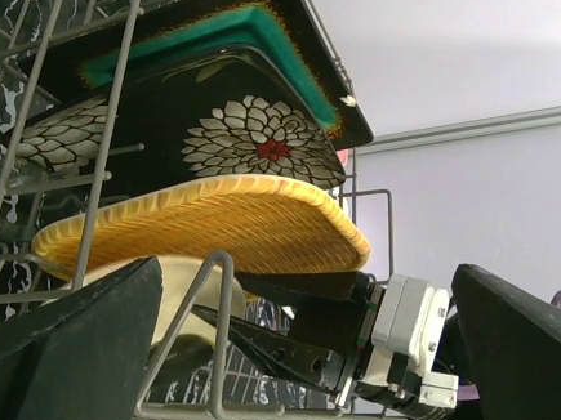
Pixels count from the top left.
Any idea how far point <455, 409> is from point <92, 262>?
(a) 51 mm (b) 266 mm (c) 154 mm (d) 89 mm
(b)
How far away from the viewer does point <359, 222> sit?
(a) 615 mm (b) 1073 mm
(b)
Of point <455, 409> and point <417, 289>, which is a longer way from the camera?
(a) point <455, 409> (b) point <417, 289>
(a)
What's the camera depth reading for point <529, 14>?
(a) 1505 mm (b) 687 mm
(b)
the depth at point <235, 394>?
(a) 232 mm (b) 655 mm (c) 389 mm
(b)
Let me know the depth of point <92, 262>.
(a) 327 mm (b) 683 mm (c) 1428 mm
(a)
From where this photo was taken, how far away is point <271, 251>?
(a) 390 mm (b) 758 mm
(a)
